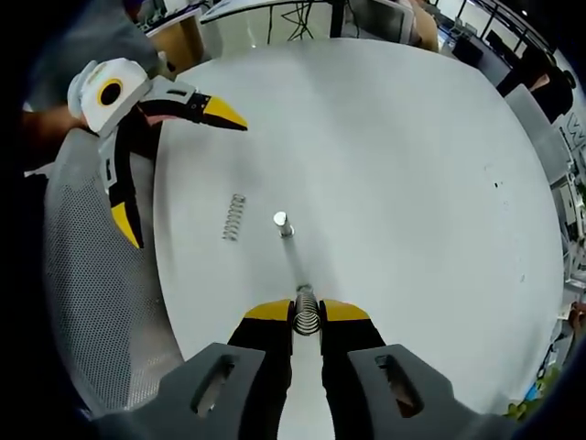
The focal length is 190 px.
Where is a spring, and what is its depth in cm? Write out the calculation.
Pixel: (236, 203)
Endpoints: (229, 239), (239, 194)
Apparent size = sqrt((239 - 229)^2 + (239 - 194)^2) = 46 px
Actual size: about 5.4 cm
Distance = focal length * actual size / apparent size = 190 * 5.4 / 46 = 22.3 cm
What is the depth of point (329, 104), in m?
0.266
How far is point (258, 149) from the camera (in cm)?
24.1
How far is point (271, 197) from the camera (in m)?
0.223
